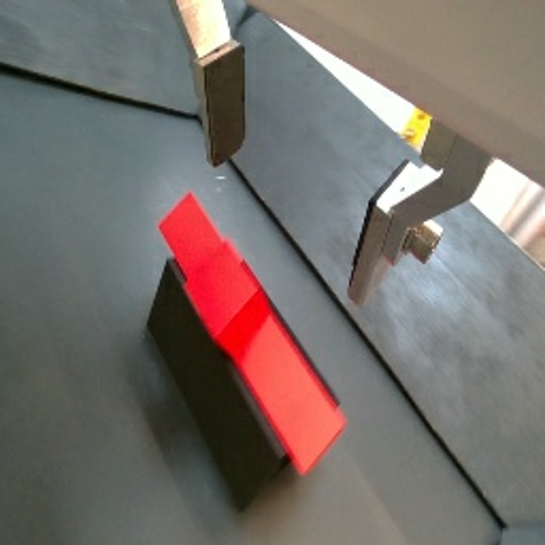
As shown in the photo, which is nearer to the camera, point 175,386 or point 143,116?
point 175,386

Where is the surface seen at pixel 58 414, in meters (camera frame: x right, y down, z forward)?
(-0.113, 0.057, 0.179)

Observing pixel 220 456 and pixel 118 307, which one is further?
pixel 118 307

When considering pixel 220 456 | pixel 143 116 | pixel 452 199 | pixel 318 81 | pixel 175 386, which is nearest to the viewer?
pixel 452 199

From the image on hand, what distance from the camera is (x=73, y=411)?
18.4cm

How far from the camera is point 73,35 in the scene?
0.380 m

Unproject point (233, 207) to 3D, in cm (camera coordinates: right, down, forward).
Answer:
(-4.2, -6.4, 42.3)

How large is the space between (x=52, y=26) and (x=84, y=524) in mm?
389

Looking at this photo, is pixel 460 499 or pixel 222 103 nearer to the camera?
pixel 222 103

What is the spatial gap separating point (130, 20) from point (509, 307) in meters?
0.535

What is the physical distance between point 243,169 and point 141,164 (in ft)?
0.520

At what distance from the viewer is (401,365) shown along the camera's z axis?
0.369 metres

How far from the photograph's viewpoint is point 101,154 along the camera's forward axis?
0.344 m

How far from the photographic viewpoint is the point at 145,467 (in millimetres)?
186

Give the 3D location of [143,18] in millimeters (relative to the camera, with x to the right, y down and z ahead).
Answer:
(-166, -261, 447)

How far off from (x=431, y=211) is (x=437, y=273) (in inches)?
13.51

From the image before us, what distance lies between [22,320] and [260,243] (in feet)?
0.829

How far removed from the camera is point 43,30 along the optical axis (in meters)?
0.358

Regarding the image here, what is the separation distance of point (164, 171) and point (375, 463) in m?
0.317

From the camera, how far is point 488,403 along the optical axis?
1.130ft

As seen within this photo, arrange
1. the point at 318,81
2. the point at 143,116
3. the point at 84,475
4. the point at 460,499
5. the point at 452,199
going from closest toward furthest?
1. the point at 452,199
2. the point at 84,475
3. the point at 460,499
4. the point at 143,116
5. the point at 318,81

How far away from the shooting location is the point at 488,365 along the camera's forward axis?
356mm

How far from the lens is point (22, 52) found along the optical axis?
0.346 metres
